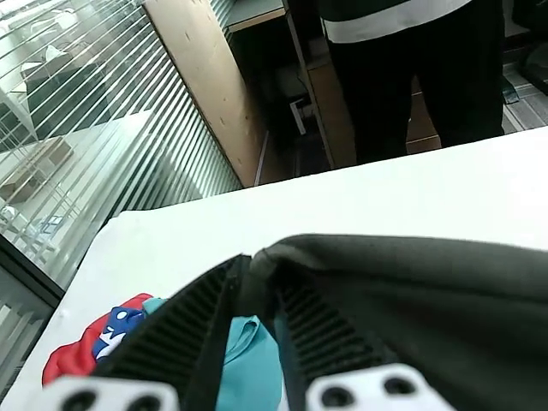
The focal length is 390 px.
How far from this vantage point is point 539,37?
6.074 feet

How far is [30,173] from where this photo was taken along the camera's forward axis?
0.744 meters

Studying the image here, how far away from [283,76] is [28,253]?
5.619ft

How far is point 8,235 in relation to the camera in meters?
0.677

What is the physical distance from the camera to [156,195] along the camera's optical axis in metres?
1.102

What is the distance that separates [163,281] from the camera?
556 millimetres

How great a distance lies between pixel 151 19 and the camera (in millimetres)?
1227

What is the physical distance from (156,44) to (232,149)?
0.515 m

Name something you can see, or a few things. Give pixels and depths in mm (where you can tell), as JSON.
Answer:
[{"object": "teal shirt", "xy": [248, 368], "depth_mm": 407}, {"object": "dark olive shirt", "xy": [411, 291]}]

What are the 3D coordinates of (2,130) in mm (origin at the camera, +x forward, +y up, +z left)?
(707, 136, 496)

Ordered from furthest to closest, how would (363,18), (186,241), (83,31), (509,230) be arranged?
(83,31) → (363,18) → (186,241) → (509,230)

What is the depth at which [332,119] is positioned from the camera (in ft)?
5.231

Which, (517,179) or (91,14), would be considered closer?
(517,179)

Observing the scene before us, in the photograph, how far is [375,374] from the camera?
0.075m

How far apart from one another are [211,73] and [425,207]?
4.202 ft

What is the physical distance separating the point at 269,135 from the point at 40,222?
1465mm

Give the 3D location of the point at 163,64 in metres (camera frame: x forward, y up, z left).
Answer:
(1.275, 0.461, 0.364)
